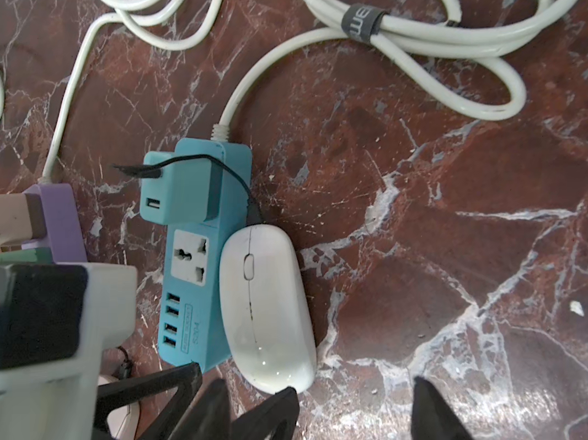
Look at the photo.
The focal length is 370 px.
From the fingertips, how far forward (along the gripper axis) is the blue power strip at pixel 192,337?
133 millimetres

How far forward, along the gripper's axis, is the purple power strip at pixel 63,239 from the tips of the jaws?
236 millimetres

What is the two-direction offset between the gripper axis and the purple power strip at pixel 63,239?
left: 249 millimetres, down: 119 millimetres

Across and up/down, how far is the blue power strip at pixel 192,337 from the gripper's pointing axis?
left: 93 millimetres, down: 128 millimetres

